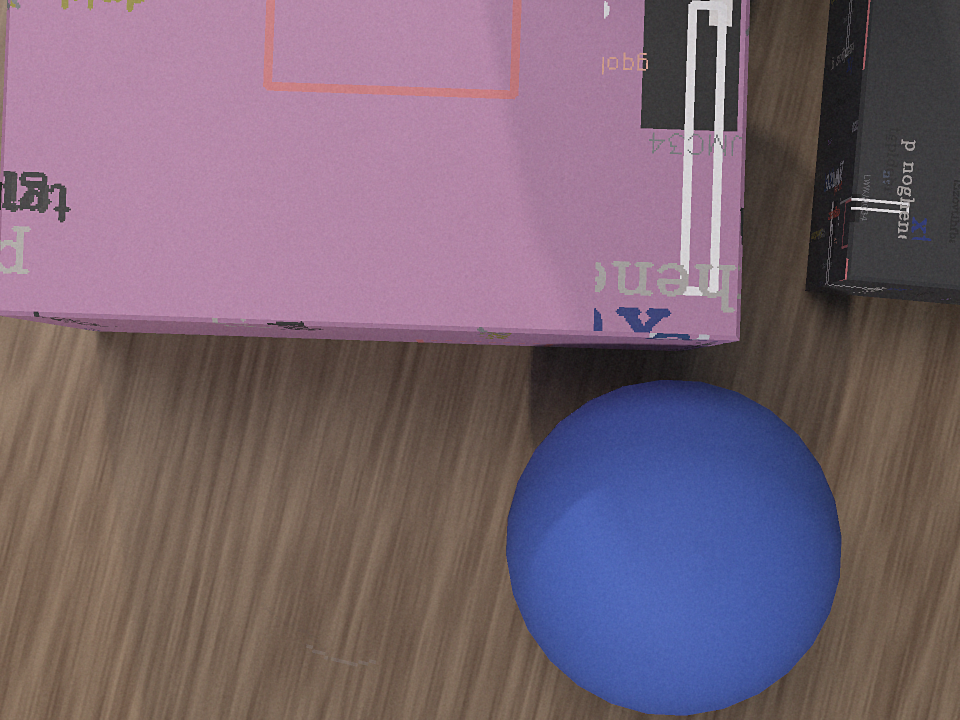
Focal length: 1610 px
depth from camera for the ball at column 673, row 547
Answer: 29.0cm
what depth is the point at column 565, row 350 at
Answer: 35.7cm
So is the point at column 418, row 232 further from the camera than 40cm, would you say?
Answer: No
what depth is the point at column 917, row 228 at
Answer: 31.9cm
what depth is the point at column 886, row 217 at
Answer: 31.9cm
